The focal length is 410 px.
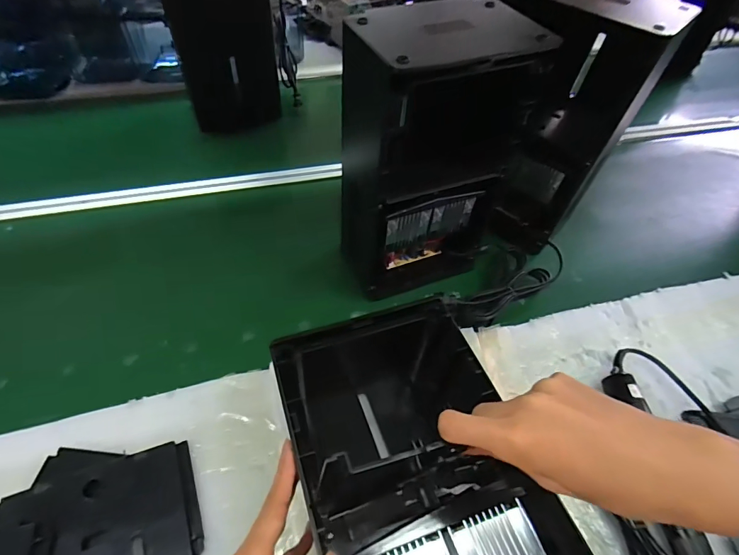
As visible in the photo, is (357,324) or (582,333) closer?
(357,324)

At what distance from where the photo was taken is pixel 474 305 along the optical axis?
641 millimetres

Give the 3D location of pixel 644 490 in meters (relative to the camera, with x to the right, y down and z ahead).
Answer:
(0.152, 0.119, 0.234)

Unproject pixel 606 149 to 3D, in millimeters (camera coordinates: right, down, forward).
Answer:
(334, -180, 601)

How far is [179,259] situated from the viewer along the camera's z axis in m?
0.761

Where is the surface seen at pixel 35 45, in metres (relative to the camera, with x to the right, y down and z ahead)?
(-0.930, -0.644, 1.116)

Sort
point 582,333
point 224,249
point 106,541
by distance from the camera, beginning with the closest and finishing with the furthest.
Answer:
point 106,541
point 582,333
point 224,249

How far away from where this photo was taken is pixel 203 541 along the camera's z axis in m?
0.414

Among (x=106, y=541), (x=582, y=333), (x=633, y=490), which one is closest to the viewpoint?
(x=633, y=490)

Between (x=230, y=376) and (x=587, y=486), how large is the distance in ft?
1.378

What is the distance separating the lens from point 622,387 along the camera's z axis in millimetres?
535

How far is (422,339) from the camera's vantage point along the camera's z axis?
1.574ft

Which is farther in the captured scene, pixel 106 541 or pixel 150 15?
pixel 150 15

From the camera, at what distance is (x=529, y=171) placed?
2.304 feet

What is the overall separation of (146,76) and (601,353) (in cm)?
124.4

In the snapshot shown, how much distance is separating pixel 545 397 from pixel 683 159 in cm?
113.0

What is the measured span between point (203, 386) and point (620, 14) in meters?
0.679

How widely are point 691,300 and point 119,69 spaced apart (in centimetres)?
136.9

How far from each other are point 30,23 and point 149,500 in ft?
4.404

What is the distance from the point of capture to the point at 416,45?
49.7 centimetres

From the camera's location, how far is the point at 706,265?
0.744 meters

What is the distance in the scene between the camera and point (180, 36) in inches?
32.85
